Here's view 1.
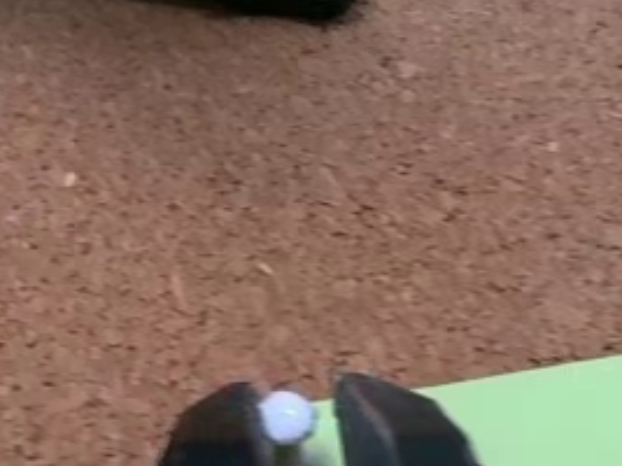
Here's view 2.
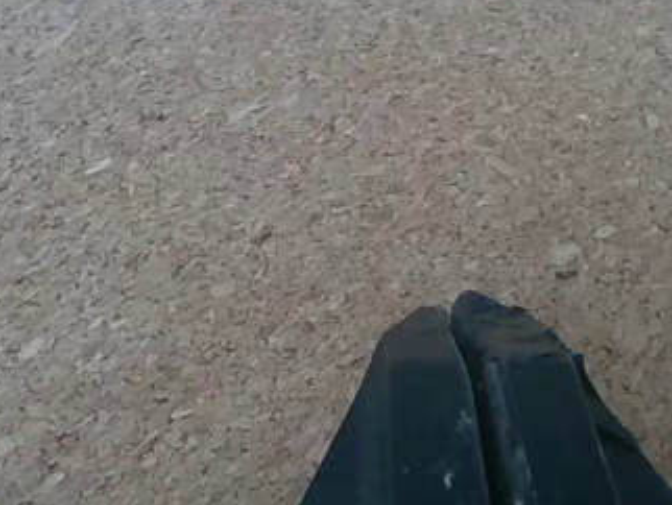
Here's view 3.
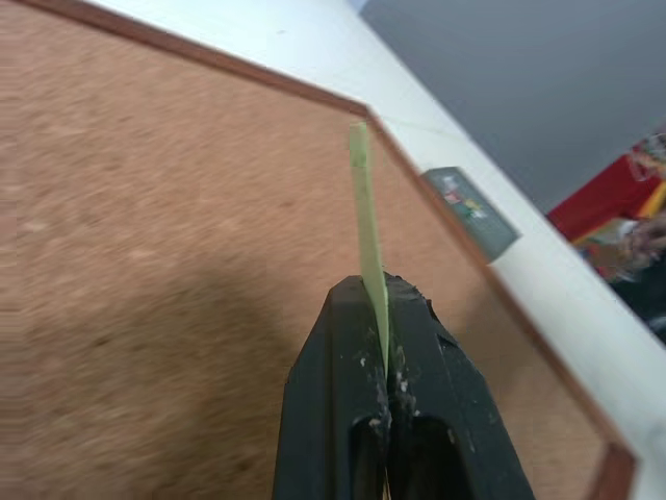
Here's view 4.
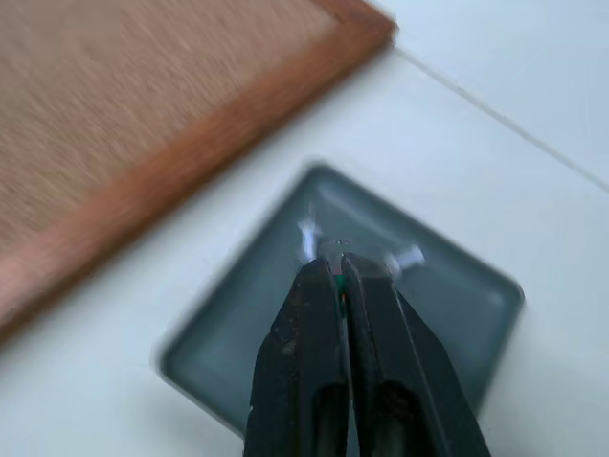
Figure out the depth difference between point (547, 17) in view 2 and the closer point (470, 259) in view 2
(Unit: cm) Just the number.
3.2
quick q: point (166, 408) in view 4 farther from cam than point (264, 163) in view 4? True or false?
false
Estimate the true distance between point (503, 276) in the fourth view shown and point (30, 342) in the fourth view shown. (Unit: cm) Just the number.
17.1
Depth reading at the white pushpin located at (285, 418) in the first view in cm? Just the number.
9.6
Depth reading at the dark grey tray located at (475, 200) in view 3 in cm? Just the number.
37.7
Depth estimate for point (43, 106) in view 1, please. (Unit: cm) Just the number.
15.0
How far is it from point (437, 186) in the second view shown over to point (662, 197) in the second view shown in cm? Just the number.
3.3
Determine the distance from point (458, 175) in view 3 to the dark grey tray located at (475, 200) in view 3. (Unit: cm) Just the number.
3.4
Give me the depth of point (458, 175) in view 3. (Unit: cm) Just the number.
39.5
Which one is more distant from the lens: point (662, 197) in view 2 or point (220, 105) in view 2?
point (220, 105) in view 2
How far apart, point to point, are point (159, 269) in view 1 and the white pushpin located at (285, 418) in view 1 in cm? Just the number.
3.8
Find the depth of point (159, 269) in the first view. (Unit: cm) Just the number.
12.6
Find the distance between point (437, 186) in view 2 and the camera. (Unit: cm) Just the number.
12.5
